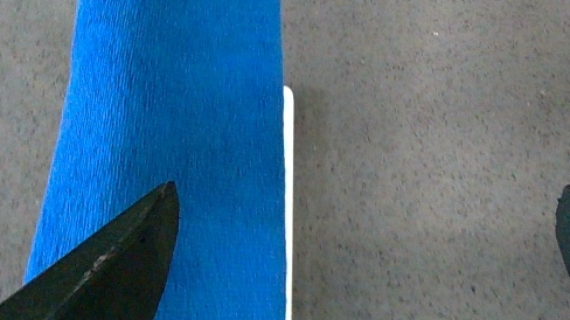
**From the wrist camera view, how far is the towel near (168,87) from the fingertips?**
15.0cm

